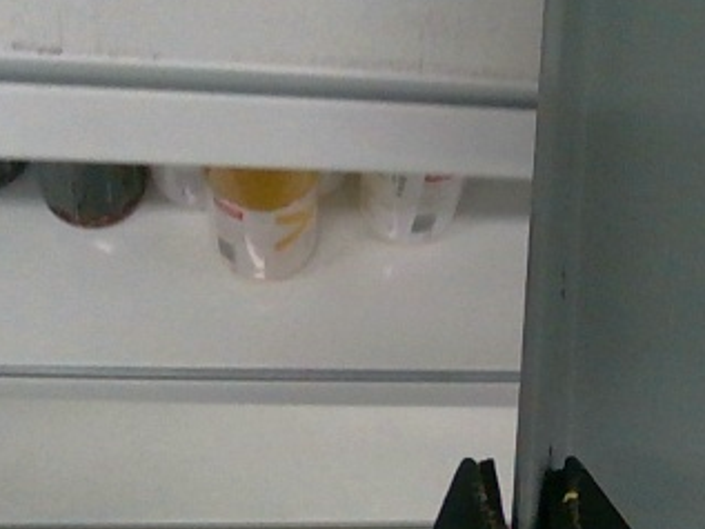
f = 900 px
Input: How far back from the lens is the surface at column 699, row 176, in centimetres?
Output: Looks like 11.4 cm.
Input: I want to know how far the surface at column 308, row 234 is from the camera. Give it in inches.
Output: 21.9 in, roughly.
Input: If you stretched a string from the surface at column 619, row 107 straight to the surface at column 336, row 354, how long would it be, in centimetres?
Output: Looks like 47.6 cm.
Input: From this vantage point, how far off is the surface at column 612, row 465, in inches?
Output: The surface at column 612, row 465 sits about 4.1 in away.
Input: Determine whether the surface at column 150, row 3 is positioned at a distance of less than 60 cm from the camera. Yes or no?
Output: Yes.
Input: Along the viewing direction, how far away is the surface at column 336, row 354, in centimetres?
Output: It's about 58.4 cm away.
